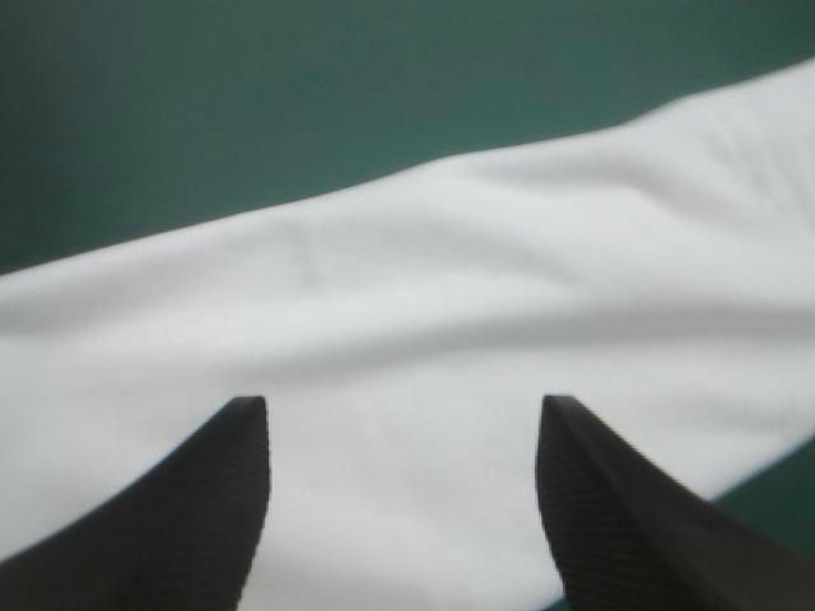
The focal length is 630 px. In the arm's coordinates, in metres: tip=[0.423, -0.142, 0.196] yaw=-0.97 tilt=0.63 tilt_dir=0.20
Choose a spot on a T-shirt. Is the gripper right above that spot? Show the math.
T-shirt: at (420, 320)
Going straight down, the gripper lands at: (321, 427)
Gap right in the image ≈ 0.039 m
Gap up in the image ≈ 0.040 m
Image right, in the arm's axes = (cos(yaw), sin(yaw)) = (cos(-0.97), sin(-0.97)) = (0.565, -0.825)
Image up, in the arm's axes = (-sin(yaw), cos(yaw)) = (0.825, 0.565)
Move = gap right · image right + gap up · image up = 0.039 · (0.565, -0.825) + 0.040 · (0.825, 0.565) = (0.055, -0.010) m
New position = tip + move = (0.423, -0.142) + (0.055, -0.010) = (0.478, -0.152) m
Length of the move = √(0.055² + (-0.010)²) = 0.056 m
Lined up (within 0.02 m)? 0.056 ≥ 0.02, so no
